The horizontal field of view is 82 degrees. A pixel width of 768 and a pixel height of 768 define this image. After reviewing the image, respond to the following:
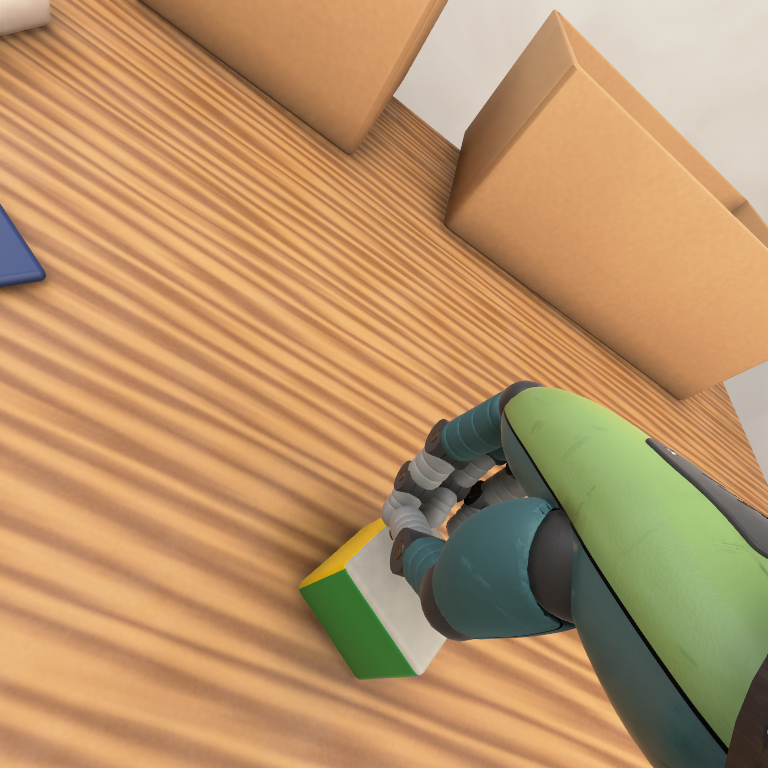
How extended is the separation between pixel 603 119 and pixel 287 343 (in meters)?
0.38

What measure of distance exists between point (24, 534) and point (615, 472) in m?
0.23

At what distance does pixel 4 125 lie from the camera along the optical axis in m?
0.28

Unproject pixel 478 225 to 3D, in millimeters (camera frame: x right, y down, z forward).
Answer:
(114, -191, 528)

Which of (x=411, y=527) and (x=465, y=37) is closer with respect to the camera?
(x=411, y=527)

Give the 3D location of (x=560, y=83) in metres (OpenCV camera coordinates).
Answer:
(0.167, -0.284, 0.416)

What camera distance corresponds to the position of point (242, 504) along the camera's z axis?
24.2cm

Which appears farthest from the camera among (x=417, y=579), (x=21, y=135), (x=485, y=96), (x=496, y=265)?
(x=485, y=96)

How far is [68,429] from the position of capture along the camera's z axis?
0.22 meters

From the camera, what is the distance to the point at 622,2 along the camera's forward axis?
118.7 cm

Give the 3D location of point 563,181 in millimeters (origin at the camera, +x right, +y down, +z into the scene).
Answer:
(194, -219, 474)

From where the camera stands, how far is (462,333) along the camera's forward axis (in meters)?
0.44

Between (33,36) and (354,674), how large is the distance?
49.9cm

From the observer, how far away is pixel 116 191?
30.4 centimetres

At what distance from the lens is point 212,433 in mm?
253

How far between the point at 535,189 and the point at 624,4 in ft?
3.87

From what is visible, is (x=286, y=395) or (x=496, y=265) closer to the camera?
(x=286, y=395)

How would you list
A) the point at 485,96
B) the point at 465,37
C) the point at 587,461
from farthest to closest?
1. the point at 485,96
2. the point at 465,37
3. the point at 587,461

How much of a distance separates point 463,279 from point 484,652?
0.37 meters

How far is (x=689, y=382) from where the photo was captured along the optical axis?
633 mm

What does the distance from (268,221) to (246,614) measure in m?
0.30

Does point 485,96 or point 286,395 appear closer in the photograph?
point 286,395

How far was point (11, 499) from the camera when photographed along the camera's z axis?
0.625 feet
